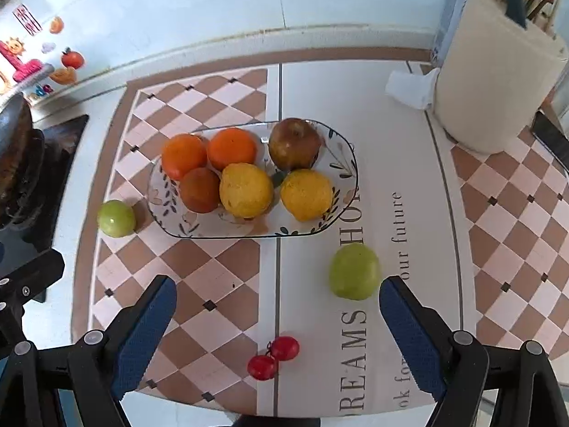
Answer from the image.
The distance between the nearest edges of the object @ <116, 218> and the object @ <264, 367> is 9 inches.
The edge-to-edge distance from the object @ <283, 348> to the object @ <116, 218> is 9 inches.
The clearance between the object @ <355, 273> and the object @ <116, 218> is 10 inches.
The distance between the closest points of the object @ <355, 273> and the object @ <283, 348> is 3 inches.
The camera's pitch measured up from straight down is 20°.
